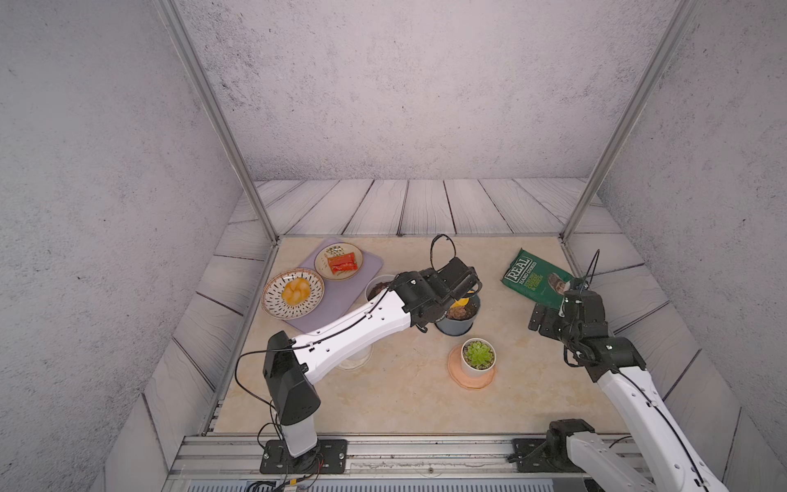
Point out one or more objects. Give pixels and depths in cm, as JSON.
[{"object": "left frame post", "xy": [263, 215], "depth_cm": 116.4}, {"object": "white black striped plate", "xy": [274, 304], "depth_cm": 102.0}, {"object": "beige plate with leaf pattern", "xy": [324, 269], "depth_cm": 111.7}, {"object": "small white pot green succulent", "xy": [478, 354], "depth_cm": 79.9}, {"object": "green chips bag", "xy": [539, 280], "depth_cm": 105.1}, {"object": "yellow dumplings", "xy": [295, 291], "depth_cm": 102.1}]
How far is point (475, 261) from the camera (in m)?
1.154
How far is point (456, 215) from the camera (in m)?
1.195
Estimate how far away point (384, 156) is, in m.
1.013
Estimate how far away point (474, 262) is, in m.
1.151
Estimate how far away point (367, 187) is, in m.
1.096
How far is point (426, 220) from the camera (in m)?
1.214
